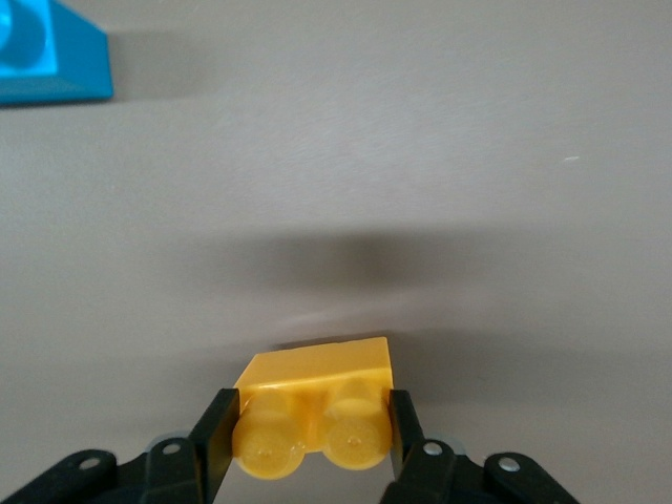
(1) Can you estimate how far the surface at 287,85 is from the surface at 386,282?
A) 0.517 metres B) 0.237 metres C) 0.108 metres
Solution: C)
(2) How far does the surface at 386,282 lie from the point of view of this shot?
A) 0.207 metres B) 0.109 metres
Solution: A)
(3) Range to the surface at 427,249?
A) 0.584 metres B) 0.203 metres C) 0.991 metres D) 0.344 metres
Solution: B)
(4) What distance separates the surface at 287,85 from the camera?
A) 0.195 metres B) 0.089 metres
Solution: A)
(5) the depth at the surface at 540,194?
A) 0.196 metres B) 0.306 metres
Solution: A)
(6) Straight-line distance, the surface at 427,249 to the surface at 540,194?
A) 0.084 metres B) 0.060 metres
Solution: B)
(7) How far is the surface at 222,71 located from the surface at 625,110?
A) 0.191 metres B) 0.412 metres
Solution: A)
